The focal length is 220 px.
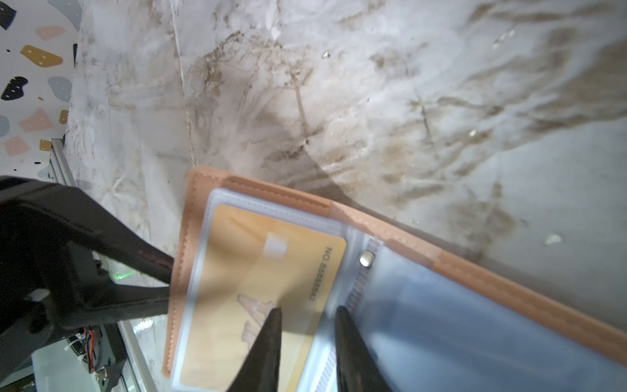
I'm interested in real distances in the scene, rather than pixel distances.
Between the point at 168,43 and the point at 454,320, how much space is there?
0.814ft

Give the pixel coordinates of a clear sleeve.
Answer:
[200, 271]

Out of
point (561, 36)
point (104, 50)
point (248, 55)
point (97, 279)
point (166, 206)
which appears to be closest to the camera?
point (561, 36)

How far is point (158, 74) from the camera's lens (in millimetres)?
188

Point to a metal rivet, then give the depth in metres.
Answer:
(365,260), 0.088 metres

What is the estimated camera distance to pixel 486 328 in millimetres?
68

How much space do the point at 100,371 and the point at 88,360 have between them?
0.030m

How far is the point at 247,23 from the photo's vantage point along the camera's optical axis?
0.425ft

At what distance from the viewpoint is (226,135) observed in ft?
0.462

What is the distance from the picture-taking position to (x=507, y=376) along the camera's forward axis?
0.066 metres

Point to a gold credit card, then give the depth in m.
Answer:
[244,271], 0.089 m

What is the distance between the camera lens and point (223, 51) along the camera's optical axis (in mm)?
141

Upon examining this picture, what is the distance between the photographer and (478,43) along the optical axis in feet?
0.236

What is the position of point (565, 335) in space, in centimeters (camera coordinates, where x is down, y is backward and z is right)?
(3.7, -6.1, 7.1)

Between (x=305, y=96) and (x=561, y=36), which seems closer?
(x=561, y=36)

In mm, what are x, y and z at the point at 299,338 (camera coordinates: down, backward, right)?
(59, -96, -4)

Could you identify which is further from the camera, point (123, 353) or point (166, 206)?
point (123, 353)

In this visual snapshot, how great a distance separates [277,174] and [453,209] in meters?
0.081

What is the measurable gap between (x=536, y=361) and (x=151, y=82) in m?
0.281

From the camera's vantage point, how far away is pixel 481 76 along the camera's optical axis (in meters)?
0.072
